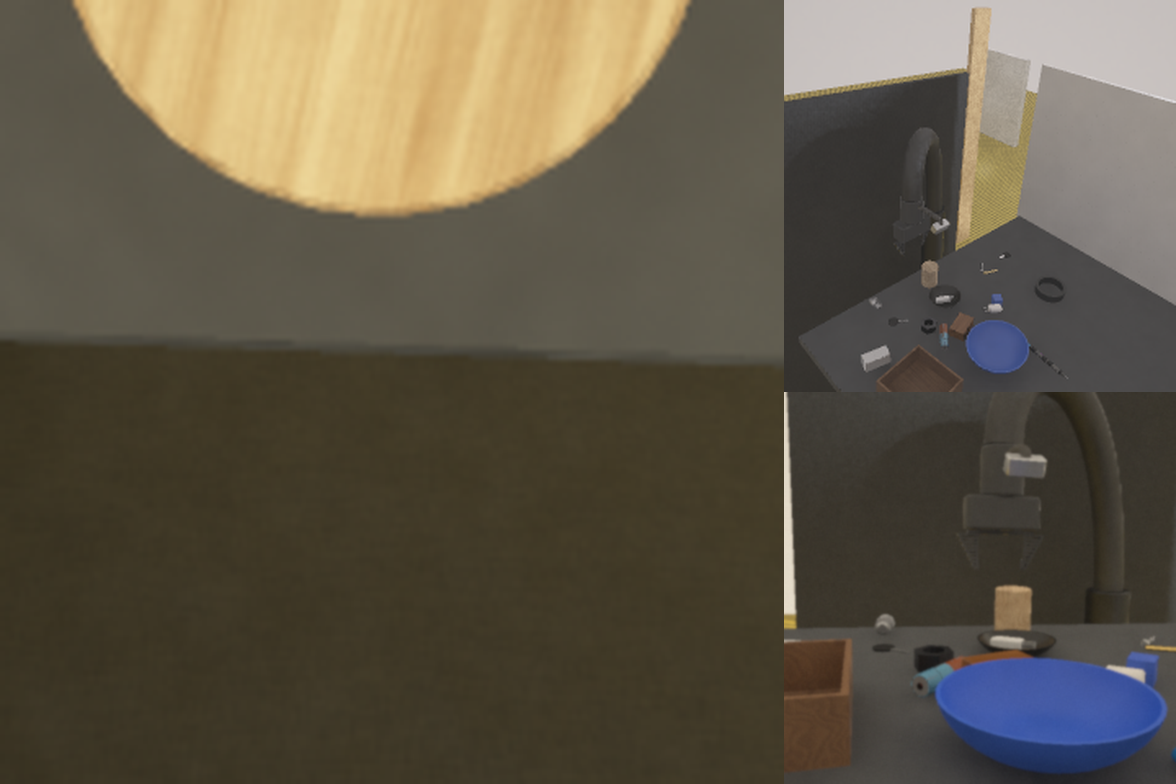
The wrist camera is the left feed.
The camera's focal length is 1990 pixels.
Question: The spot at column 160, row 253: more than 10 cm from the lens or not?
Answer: yes

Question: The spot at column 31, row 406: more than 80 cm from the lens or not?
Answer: yes

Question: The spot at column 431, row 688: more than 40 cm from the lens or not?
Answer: yes

